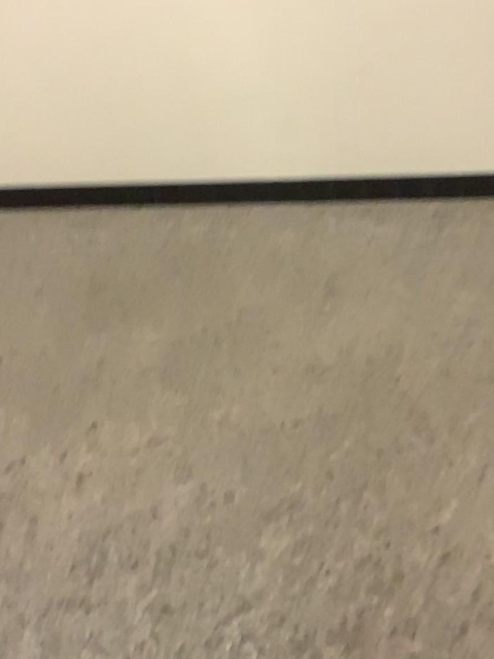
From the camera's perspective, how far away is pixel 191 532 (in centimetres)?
261

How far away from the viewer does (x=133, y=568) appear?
2563mm

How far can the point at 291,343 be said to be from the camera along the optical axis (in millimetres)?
3024

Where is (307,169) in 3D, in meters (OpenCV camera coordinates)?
(0.18, -0.49, 3.34)

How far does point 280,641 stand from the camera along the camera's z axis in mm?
2353

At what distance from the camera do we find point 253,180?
11.2 ft

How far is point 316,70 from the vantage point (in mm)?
3119

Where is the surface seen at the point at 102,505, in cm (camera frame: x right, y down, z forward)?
(-35, 42, 272)

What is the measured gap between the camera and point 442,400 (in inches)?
109

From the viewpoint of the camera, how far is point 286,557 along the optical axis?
8.21ft

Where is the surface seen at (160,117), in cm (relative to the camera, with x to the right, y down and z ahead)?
(-27, -65, 334)

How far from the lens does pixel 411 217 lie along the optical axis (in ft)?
10.9
